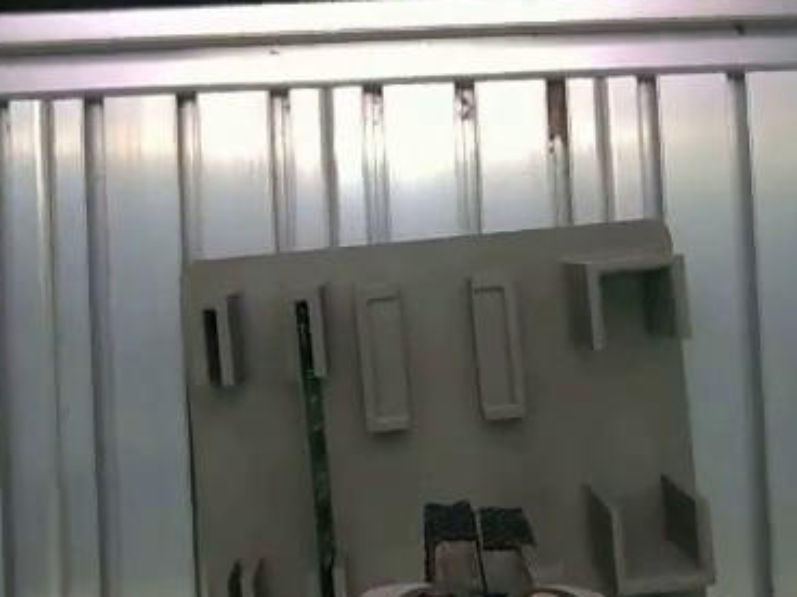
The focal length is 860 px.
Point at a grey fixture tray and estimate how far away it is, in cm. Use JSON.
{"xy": [497, 368], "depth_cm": 35.1}
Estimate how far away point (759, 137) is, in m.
0.374
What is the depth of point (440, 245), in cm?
36.0
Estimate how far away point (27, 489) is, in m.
0.357
